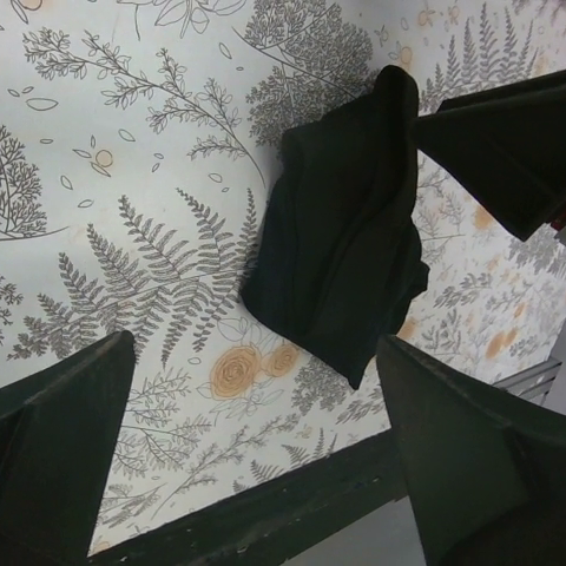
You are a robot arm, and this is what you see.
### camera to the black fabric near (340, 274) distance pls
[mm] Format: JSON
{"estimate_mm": 286}

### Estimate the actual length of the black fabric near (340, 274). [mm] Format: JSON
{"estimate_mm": 184}

